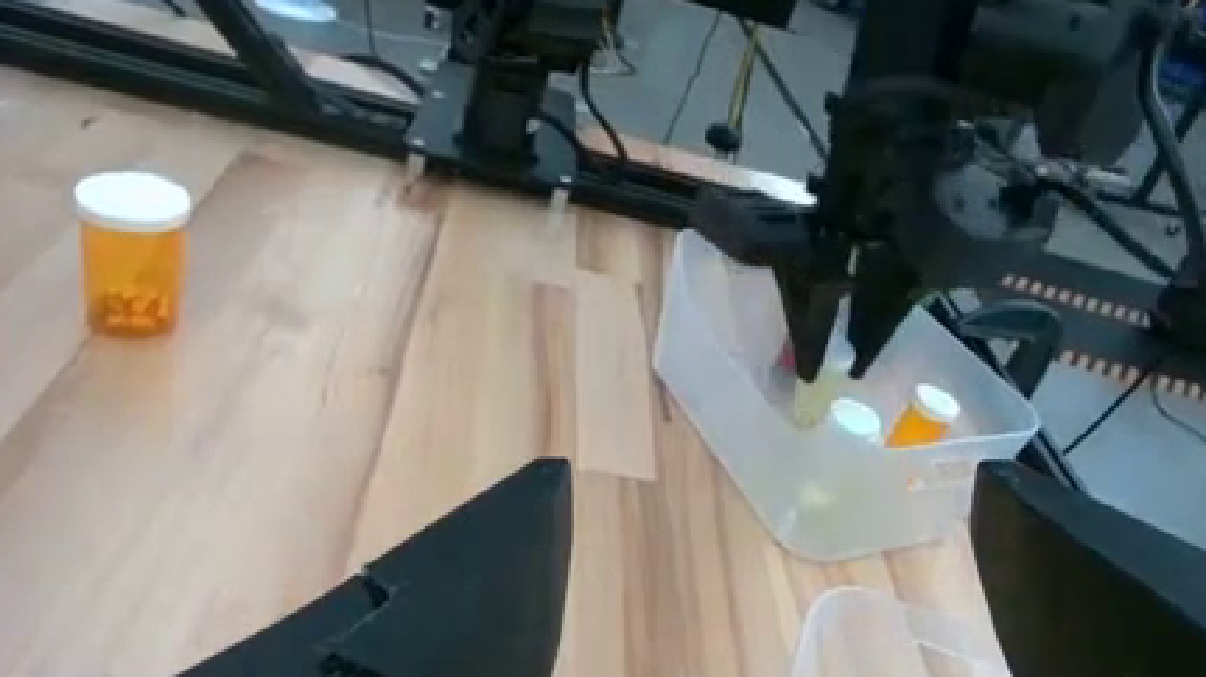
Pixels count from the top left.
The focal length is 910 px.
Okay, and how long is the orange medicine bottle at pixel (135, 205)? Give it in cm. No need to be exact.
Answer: 7 centimeters
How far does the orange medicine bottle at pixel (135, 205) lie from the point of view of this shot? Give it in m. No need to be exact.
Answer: 0.39 meters
